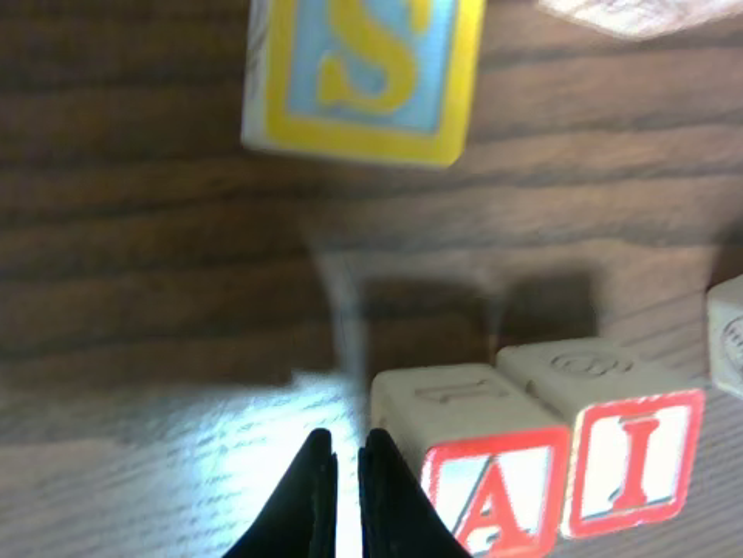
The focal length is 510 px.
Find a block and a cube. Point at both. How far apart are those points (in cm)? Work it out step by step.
Block: at (483, 444), depth ≈ 8.8 cm
Cube: at (630, 408), depth ≈ 9.5 cm
Offset in the image plane ≈ 3.1 cm
Depth offset = 9.5 - 8.8 = 0.7 cm
Total distance = √(offset in the image plane² + depth offset²) = √(3.1² + 0.7²) = 3.2 cm
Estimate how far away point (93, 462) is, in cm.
10.2
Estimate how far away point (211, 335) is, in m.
0.102
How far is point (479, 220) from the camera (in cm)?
11.1
